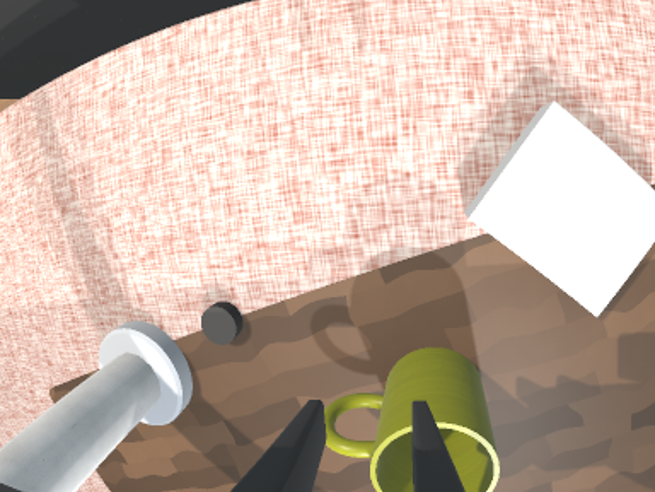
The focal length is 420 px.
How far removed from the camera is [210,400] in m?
0.326

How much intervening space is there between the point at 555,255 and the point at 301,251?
6.32 inches

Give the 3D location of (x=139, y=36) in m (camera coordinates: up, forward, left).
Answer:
(0.439, 0.763, 0.406)

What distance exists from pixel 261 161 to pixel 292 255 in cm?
6.6

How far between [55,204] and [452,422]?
36.1 centimetres

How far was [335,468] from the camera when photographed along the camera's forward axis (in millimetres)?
313

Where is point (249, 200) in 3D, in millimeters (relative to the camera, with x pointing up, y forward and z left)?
(31, 285, 53)

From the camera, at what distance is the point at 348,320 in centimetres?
28.4

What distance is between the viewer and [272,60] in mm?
264

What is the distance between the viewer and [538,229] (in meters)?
0.214

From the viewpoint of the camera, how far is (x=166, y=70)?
0.926ft

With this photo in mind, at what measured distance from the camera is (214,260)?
0.300m

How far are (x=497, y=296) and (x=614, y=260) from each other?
81 millimetres

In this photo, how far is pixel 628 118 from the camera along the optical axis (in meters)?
0.215
